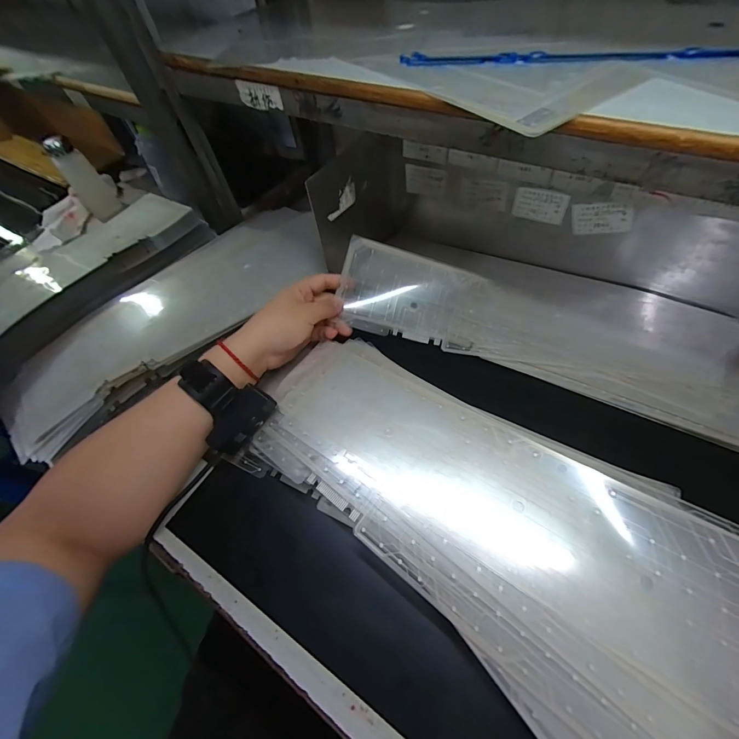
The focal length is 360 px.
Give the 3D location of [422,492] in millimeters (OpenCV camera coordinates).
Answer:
(46, 105, 307)

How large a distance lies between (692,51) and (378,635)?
1.628 ft

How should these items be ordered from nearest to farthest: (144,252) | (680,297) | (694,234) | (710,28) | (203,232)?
1. (710,28)
2. (694,234)
3. (680,297)
4. (144,252)
5. (203,232)

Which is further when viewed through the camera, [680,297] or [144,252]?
[144,252]

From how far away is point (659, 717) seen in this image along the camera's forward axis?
226 mm

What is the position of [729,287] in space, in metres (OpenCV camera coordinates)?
(0.397, -0.091, 0.396)

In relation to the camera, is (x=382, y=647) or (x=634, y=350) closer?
(x=382, y=647)

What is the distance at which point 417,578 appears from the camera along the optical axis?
0.912 feet

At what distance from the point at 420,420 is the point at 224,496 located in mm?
217

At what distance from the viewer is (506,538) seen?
0.28 metres

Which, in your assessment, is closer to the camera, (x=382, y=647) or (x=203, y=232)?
(x=382, y=647)

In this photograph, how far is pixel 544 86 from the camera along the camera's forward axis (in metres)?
0.26

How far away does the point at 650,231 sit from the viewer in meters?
0.40

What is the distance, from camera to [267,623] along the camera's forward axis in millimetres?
299

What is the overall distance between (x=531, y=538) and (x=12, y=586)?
36.6 centimetres

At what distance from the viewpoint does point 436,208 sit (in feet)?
1.67

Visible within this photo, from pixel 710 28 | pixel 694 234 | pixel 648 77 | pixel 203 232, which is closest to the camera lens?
pixel 648 77

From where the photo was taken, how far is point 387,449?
1.091ft

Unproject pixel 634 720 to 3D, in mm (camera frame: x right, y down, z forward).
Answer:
(168, 223, 228)

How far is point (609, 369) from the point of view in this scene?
1.267ft

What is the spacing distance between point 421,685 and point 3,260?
87.5cm

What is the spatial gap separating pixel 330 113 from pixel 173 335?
294 mm

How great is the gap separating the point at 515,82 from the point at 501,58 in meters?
0.05
